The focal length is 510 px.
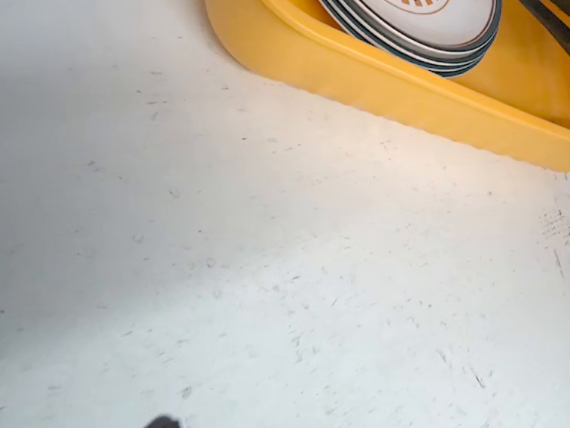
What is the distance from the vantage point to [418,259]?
0.30 m

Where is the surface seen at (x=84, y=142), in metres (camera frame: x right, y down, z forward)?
(-0.080, -0.030, 0.245)

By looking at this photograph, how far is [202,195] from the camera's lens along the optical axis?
0.26 metres

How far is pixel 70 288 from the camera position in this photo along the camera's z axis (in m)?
0.23

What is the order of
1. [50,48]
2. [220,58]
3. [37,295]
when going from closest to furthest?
[37,295] < [50,48] < [220,58]

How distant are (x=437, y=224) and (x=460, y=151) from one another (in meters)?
0.06

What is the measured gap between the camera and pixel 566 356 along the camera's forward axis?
33.7 cm

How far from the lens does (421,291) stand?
0.30 meters

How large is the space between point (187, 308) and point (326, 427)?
3.25 inches

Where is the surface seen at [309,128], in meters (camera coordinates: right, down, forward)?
(0.015, -0.046, 0.296)

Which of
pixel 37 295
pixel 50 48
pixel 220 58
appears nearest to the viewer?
pixel 37 295

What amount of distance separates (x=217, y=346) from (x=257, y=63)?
5.09 inches

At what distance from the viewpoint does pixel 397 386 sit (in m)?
0.28

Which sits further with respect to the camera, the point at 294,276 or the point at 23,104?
the point at 294,276

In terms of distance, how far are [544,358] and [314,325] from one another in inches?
6.94

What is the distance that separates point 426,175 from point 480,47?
0.310 ft

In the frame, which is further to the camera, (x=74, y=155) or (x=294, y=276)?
(x=294, y=276)

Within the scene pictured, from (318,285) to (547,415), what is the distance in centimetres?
18.1

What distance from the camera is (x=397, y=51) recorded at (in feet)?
1.00

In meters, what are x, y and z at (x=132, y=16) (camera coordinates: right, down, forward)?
(-0.071, -0.092, 0.270)

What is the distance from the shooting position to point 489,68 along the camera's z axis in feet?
1.27

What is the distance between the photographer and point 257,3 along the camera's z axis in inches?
8.89

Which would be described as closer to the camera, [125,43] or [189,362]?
[189,362]
